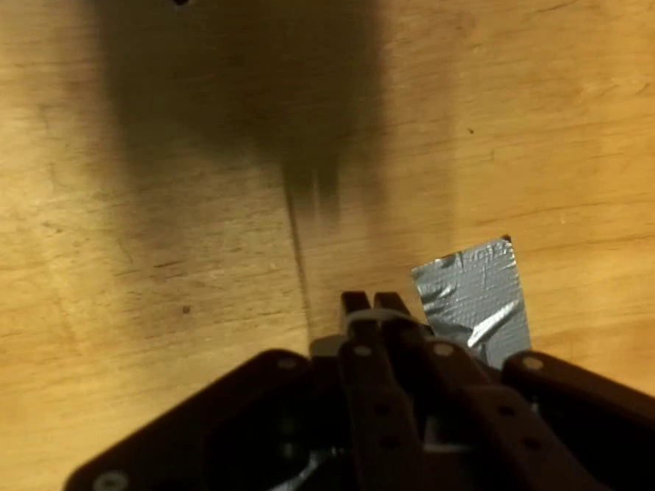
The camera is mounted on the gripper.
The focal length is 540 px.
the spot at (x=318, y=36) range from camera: 211 mm.
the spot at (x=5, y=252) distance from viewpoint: 218 mm.
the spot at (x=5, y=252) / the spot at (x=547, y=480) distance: 220 mm.
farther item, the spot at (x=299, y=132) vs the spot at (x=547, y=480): The spot at (x=299, y=132).
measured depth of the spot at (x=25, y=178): 209 mm.
